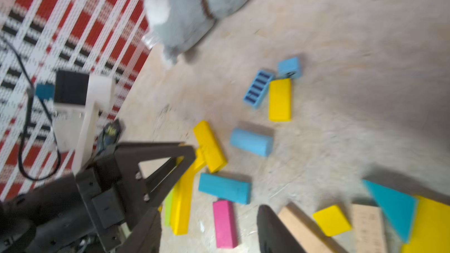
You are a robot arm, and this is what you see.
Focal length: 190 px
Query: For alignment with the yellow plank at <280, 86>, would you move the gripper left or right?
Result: right
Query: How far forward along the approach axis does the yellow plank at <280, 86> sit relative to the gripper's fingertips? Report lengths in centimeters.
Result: 22.0 cm
